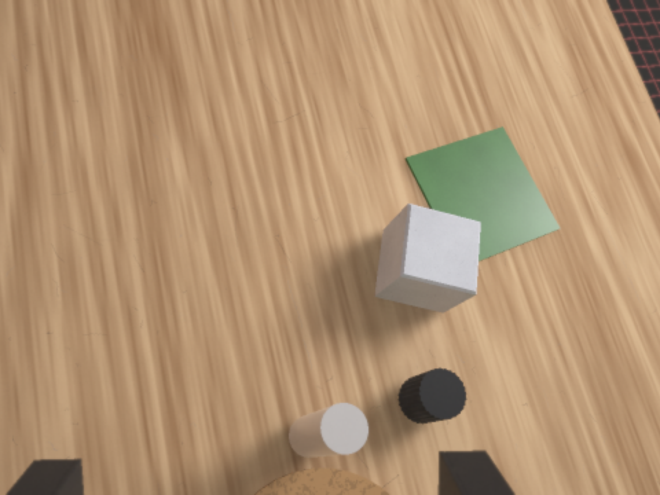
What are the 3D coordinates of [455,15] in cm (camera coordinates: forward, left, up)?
(40.9, -8.3, 15.3)

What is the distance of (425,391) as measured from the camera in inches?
11.27

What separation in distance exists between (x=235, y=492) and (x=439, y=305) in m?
0.137

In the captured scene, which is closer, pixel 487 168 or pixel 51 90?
pixel 51 90

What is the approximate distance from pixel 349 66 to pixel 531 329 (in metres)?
0.186

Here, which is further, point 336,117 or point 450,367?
point 336,117

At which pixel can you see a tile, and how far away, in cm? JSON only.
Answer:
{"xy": [484, 190], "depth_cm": 36.4}

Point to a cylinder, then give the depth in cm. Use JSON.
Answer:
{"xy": [329, 432], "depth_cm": 23.5}

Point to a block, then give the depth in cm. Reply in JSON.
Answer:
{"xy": [428, 259], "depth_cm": 29.7}

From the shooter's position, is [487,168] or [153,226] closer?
[153,226]

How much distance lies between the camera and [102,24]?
1.108 ft

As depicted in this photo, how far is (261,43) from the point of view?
14.23 inches

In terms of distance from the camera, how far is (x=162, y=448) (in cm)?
27.2

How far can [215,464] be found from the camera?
276mm

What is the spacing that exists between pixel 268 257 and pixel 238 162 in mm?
56

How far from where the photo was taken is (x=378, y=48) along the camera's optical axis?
38.3cm

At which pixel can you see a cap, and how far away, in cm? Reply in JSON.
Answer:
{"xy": [432, 396], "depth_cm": 28.6}

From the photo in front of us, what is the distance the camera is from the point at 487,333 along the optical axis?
336 millimetres

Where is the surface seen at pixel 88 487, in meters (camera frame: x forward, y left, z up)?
(0.259, 0.105, -0.104)

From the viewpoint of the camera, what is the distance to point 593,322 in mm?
356

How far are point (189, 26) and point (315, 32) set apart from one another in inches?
3.02
